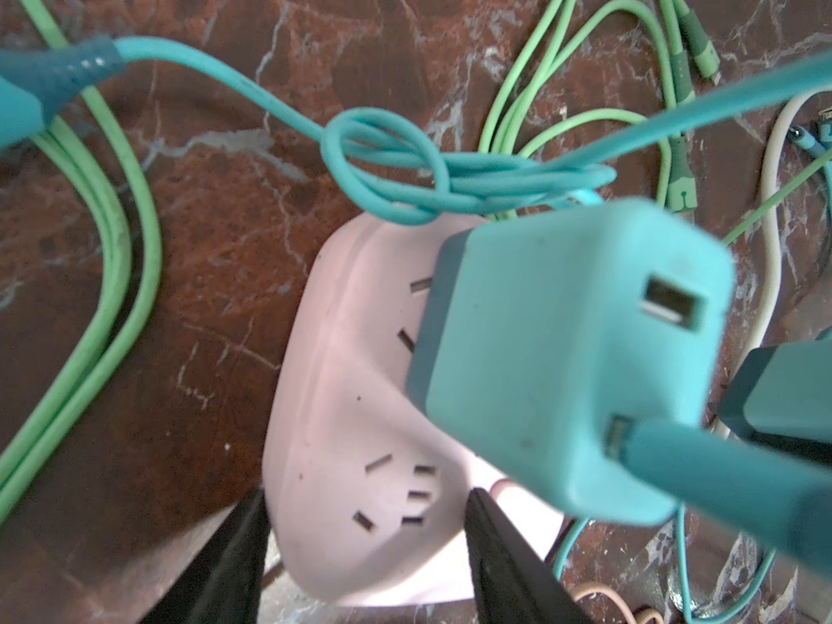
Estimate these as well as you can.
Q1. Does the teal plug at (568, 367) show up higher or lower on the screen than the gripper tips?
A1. Higher

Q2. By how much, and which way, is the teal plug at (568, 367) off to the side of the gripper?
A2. Right: 1.0 inches

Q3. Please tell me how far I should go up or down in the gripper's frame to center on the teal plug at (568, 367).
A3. Up: 2.4 inches

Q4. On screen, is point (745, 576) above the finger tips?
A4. No

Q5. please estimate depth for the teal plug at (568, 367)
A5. Approximately 1.7 inches

